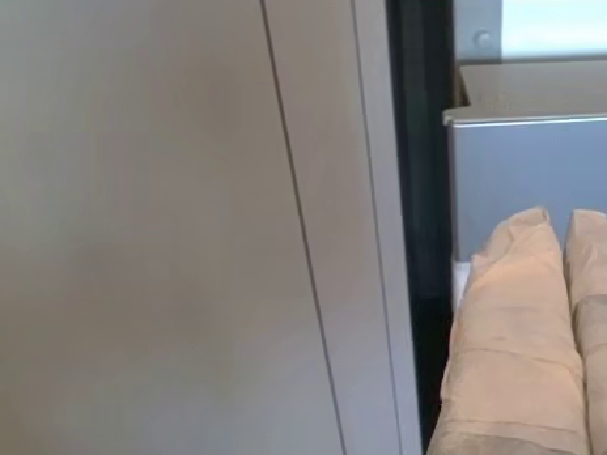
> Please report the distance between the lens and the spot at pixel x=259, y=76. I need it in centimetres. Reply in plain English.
The distance from the camera to the spot at pixel x=259, y=76 is 52.7 centimetres.
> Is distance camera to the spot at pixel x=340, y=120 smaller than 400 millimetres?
No.
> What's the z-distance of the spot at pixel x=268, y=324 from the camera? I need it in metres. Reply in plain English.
The camera sees the spot at pixel x=268, y=324 at a depth of 0.656 metres.
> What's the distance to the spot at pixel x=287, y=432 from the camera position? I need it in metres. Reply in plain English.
The spot at pixel x=287, y=432 lies at roughly 0.734 metres from the camera.
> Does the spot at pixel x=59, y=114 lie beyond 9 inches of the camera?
Yes.
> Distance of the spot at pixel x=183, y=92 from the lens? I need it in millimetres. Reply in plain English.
The range from the camera to the spot at pixel x=183, y=92 is 538 millimetres.
